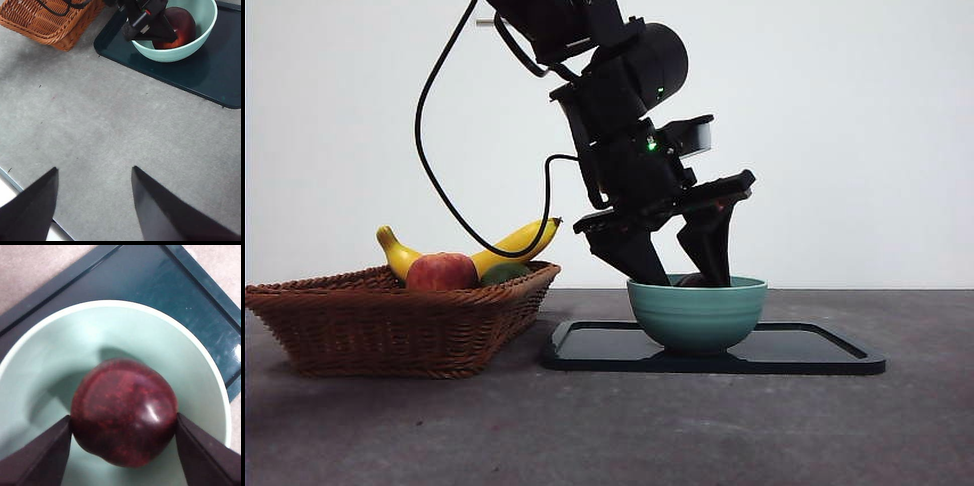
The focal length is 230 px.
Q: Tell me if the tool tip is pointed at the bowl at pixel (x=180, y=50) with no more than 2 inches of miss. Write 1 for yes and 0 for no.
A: 0
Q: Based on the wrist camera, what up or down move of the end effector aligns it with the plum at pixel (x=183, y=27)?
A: Up: 3.0 inches
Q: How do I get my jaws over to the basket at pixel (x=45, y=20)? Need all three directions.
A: Left: 4.0 inches, up: 3.7 inches and forward: 16.5 inches
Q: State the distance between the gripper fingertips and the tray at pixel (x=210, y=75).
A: 10.7 inches
